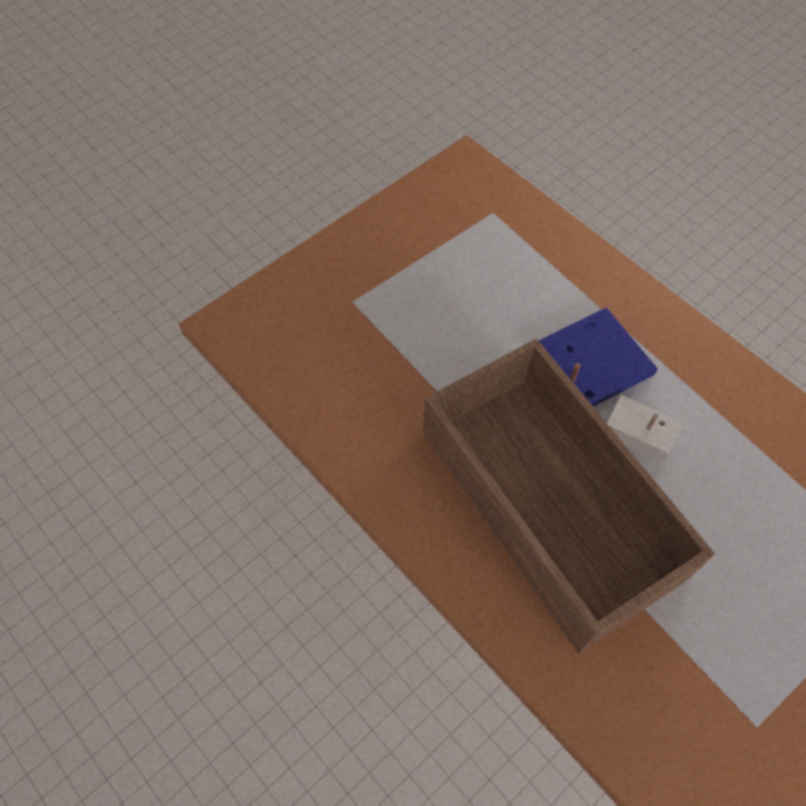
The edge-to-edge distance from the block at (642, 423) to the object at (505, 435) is 1.2 inches.
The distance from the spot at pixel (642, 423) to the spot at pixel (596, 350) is 4.5 inches.
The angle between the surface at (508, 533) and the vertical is 0 degrees.
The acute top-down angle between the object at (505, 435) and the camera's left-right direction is 58 degrees.
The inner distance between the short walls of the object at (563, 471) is 11.2 inches.
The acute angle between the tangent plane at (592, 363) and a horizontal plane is 0 degrees.
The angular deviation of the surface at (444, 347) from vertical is 90 degrees.
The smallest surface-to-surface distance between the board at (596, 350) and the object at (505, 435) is 0.9 inches.
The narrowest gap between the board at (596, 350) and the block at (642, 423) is 0.4 inches.
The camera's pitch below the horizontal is 61 degrees.
